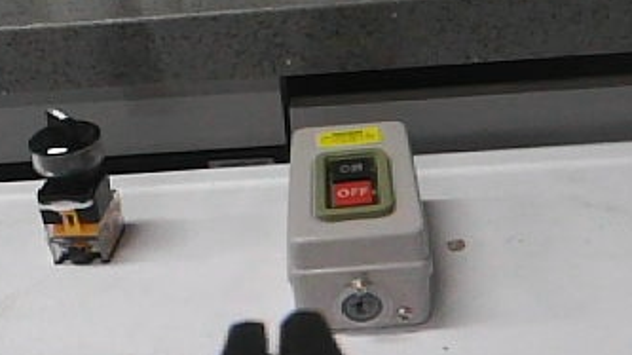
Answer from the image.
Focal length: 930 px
The span of the switch box at 357,226 from edge to edge is 5.4 centimeters.
